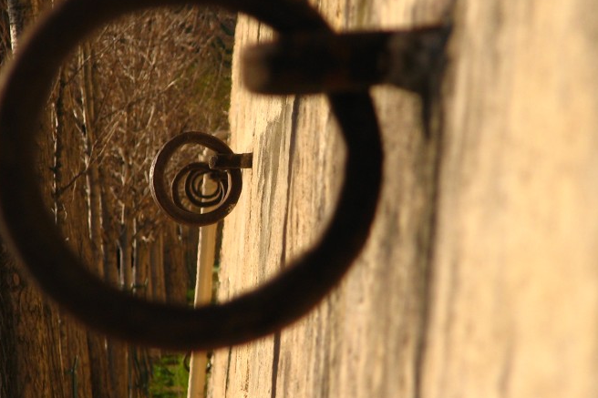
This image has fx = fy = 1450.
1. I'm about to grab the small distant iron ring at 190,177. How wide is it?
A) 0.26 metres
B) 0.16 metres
A
